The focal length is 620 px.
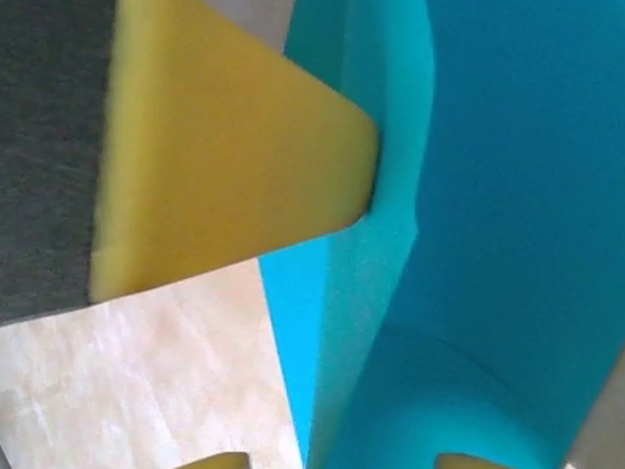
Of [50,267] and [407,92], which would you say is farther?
[407,92]

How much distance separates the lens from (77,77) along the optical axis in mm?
59

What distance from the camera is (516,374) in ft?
0.338

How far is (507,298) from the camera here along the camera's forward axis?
104 mm

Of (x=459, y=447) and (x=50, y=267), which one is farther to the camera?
(x=459, y=447)

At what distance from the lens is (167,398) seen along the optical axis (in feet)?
0.649

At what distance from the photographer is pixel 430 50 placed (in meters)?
0.109

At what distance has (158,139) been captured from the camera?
0.209 ft

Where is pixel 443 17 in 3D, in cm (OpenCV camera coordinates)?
(2.3, -3.9, 10.9)

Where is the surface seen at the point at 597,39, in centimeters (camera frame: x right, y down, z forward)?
(4.3, -2.9, 9.1)

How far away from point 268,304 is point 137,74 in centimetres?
9.8

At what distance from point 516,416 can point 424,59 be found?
2.55 inches

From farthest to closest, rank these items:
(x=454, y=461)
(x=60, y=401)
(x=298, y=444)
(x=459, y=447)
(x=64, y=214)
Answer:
(x=60, y=401)
(x=298, y=444)
(x=459, y=447)
(x=454, y=461)
(x=64, y=214)

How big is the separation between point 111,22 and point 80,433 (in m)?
0.234

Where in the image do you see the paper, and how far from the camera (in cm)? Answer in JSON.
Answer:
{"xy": [589, 106], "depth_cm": 9.2}

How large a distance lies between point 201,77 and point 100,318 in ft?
0.618

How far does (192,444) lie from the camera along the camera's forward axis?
187mm

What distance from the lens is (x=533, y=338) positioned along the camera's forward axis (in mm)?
100
